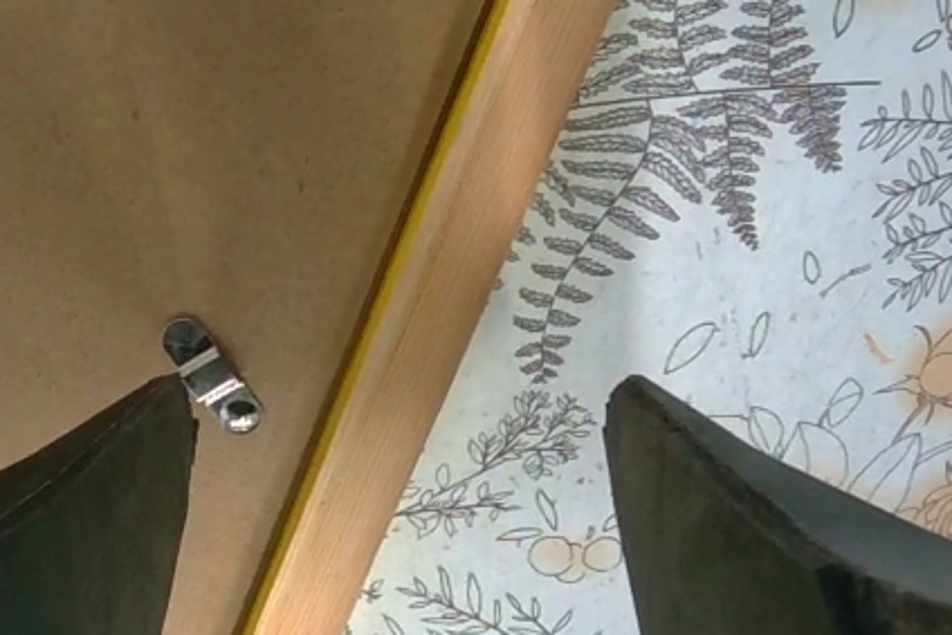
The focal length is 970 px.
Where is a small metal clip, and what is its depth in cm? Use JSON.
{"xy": [185, 335], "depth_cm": 16.2}
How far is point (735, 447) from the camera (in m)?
0.11
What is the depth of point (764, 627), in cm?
8.4
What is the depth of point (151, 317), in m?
0.16
